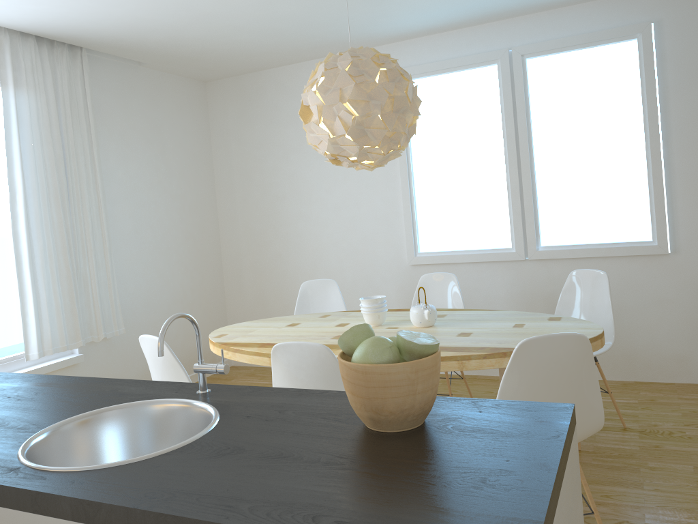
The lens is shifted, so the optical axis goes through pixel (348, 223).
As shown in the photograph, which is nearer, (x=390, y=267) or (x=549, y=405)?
(x=549, y=405)

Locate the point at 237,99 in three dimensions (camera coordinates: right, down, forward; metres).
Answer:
(-1.03, -1.14, 5.57)

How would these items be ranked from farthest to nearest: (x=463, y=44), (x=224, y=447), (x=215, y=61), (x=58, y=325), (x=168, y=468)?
1. (x=215, y=61)
2. (x=463, y=44)
3. (x=58, y=325)
4. (x=224, y=447)
5. (x=168, y=468)

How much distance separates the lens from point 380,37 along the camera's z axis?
4.72 metres

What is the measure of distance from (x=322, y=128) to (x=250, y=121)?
271 cm

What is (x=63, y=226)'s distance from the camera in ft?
13.2

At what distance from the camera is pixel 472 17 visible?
439 centimetres

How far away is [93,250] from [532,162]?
10.6ft

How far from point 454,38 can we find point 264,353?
9.77ft

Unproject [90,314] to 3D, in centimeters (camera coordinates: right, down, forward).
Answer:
(-181, 63, 421)

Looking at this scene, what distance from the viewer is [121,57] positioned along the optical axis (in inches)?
187

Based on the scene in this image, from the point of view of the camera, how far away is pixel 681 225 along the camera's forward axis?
4.10m

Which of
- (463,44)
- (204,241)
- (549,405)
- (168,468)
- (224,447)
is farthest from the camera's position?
(204,241)

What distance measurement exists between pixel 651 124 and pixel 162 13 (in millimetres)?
3300

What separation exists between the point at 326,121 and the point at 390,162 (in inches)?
80.4

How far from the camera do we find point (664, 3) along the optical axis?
4.07 metres

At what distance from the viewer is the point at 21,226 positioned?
383 centimetres

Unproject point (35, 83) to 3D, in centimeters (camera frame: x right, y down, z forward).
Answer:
(-206, -92, 397)

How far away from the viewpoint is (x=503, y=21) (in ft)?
14.8

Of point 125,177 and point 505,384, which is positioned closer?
point 505,384

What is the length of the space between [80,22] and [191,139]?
177 centimetres

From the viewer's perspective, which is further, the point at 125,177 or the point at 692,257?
the point at 125,177

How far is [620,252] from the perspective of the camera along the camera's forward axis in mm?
4228
